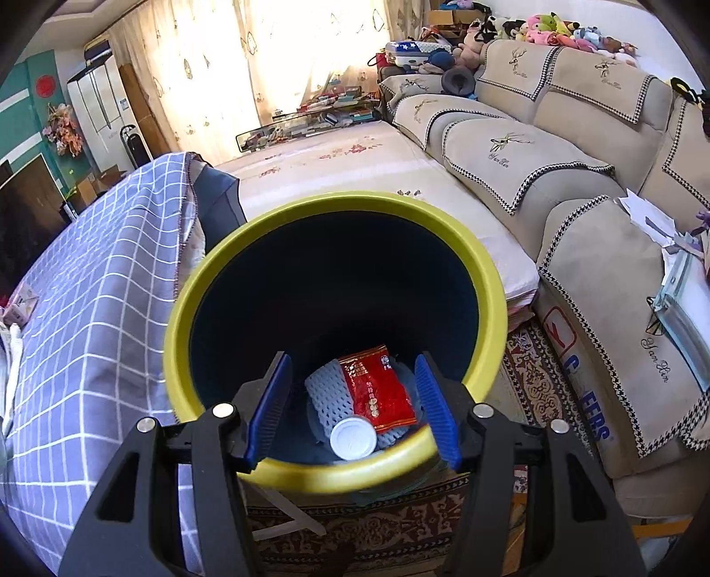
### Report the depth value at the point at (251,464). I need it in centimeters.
5.9 cm

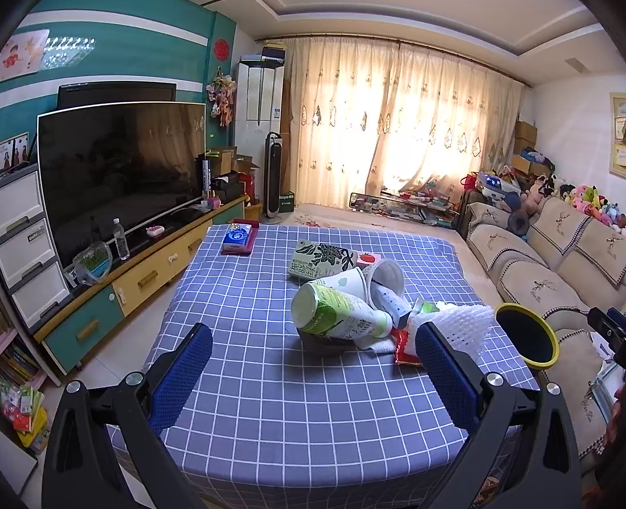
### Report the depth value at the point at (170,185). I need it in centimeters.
164.2 cm

